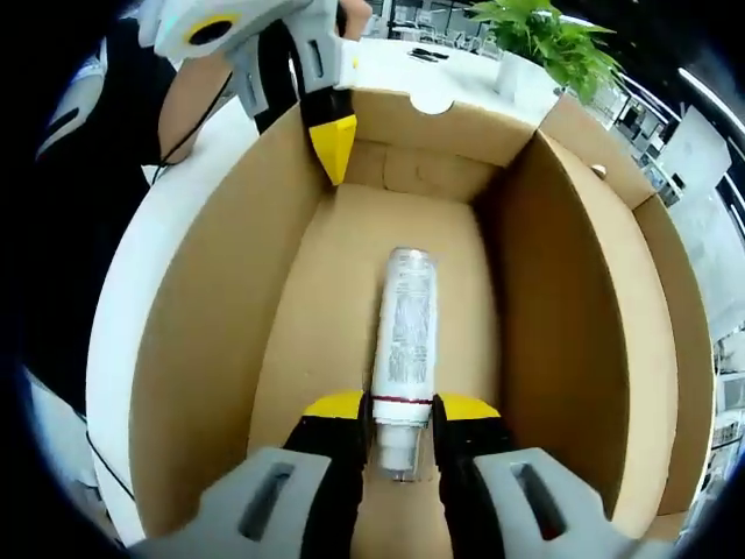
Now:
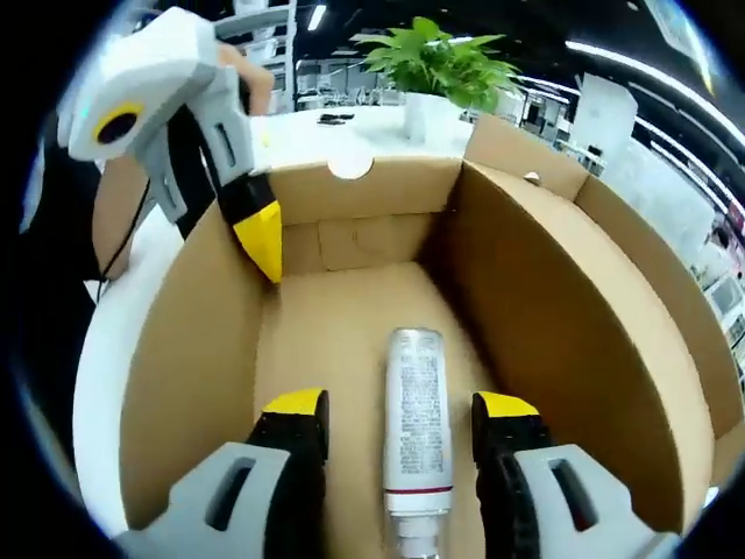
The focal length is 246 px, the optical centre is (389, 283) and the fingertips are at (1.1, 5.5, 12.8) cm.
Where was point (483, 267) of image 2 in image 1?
[526, 231]
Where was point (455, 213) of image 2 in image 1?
[516, 174]
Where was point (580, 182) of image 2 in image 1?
[644, 195]
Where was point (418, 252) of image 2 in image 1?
[474, 197]
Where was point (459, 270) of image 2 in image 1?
[504, 226]
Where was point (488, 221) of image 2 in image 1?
[542, 192]
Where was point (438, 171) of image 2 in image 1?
[511, 131]
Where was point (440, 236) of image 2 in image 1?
[497, 190]
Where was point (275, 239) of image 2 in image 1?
[345, 148]
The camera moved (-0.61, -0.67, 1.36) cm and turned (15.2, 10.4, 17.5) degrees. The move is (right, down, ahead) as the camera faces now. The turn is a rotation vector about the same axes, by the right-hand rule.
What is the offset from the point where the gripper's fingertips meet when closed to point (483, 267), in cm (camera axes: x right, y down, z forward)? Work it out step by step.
Same point in image 1: (526, 231)
Lens distortion: too large to triangulate
Estimated depth ≈ 15.4 cm
Right of the camera ≈ 6.2 cm
Down from the camera ≈ -1.1 cm
Offset = (right, down, depth) − fingertips = (6.2, -1.1, 15.4) − (1.1, 5.5, 12.8) = (5.1, -6.6, 2.6) cm
If I closed now, would that point be between the fingertips? no
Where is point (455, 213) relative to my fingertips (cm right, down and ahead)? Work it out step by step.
Same point in image 1: (516, 174)
Lens distortion: too large to triangulate
Estimated depth ≈ 17.7 cm
Right of the camera ≈ 5.0 cm
Down from the camera ≈ -5.3 cm
Offset = (right, down, depth) − fingertips = (5.0, -5.3, 17.7) − (1.1, 5.5, 12.8) = (3.9, -10.8, 4.9) cm
If I closed now, would that point be between the fingertips? no
